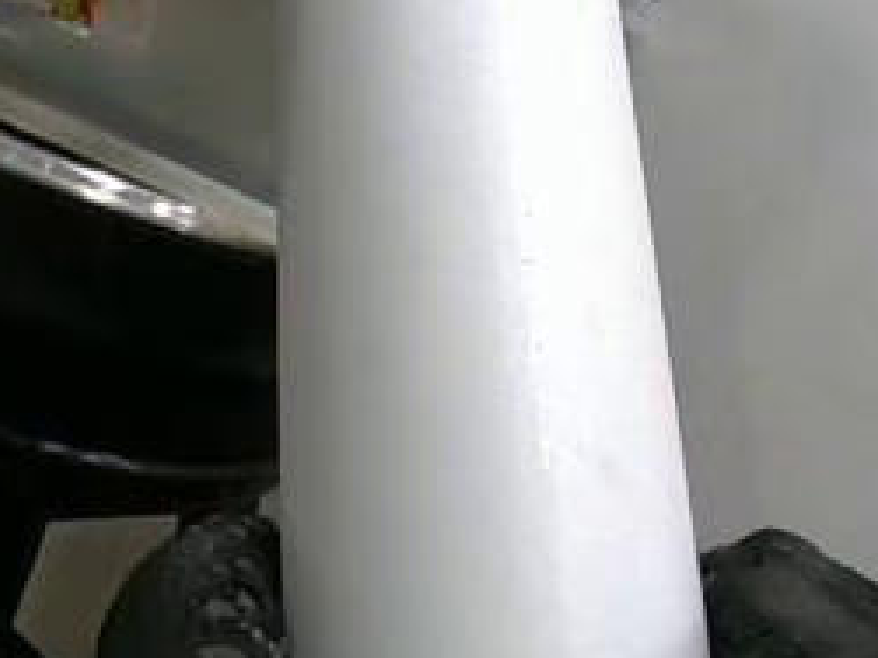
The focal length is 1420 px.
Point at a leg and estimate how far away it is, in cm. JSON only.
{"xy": [480, 383], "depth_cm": 8.3}
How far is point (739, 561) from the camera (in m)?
0.083
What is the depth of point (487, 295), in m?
0.085
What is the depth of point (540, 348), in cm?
8.4
